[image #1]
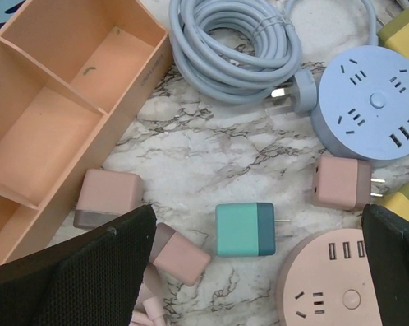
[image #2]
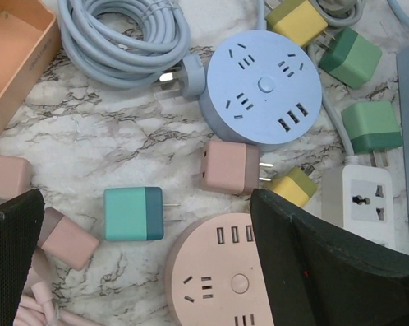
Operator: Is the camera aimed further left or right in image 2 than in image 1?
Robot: Right.
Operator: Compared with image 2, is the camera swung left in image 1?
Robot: Yes.
